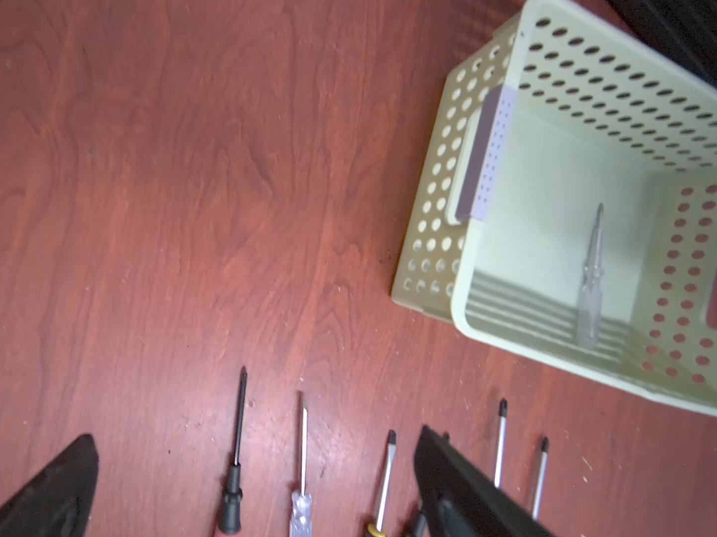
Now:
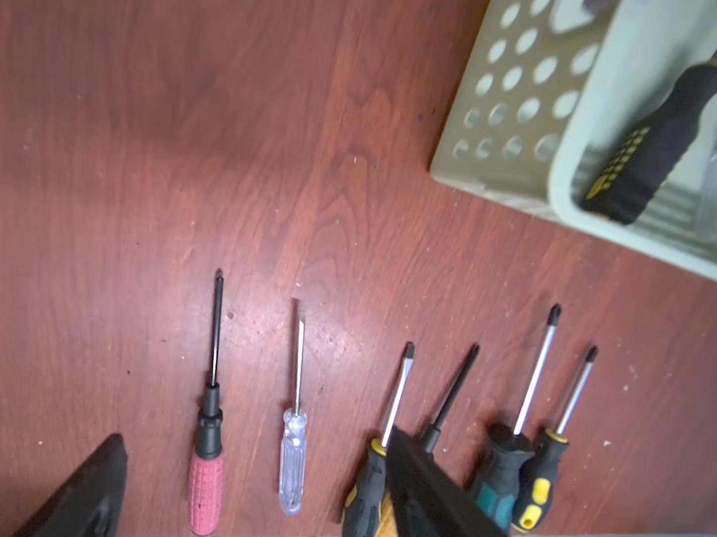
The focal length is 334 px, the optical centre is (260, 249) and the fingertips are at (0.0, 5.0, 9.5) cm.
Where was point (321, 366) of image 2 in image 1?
[321, 450]
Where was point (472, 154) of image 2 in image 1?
[414, 289]
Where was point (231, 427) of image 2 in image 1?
[248, 507]
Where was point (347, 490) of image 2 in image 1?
out of view
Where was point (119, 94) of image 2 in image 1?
[187, 248]
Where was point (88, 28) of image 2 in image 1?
[172, 212]
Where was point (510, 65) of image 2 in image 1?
[429, 236]
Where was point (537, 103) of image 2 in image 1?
[444, 262]
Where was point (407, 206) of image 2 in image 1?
[378, 321]
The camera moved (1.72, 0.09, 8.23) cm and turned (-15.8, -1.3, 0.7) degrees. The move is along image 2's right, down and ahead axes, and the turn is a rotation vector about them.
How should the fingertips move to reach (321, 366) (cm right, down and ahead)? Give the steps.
In image 1: (321, 450)
Lens distortion: small, but non-square pixels can throw off triangulation
Depth ≈ 22.4 cm
Right of the camera ≈ 4.1 cm
Down from the camera ≈ 7.3 cm
Offset = (right, down, depth) - fingertips = (4.1, 7.3, 22.4) - (0.0, 5.0, 9.5) = (4.1, 2.3, 12.9) cm
Between the fingers? no
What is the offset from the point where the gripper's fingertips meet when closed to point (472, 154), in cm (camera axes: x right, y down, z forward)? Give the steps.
In image 1: (414, 289)
Lens distortion: small
With the camera's turn undone = (414, 289) rotated by (15.8, 1.3, -0.7) degrees = (424, 194)
Shift in x = 424 - 472 = -48 px
Pixels from centre = 424 - 260 = 164 px
Depth = (focal length * move right - pixels from centre * move ahead) / shift = (334 * 1.72 - 164 * 8.23) / (-48) = (574.48 - 1349.72) / (-48) = -775.24 / (-48) = 16.2 cm
Right of the camera ≈ 10.3 cm
Down from the camera ≈ -4.4 cm
Offset = (right, down, depth) - fingertips = (10.3, -4.4, 16.2) - (0.0, 5.0, 9.5) = (10.3, -9.4, 6.7) cm
Between the fingers? no
